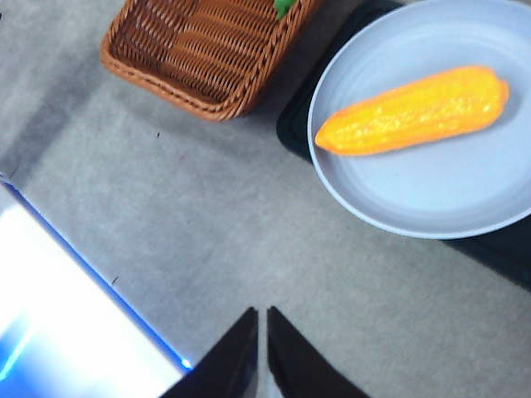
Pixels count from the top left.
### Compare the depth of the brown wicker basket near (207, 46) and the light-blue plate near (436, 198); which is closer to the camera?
The light-blue plate

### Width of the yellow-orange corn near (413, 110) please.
4.4 cm

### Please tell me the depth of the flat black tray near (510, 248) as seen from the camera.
29.4 cm

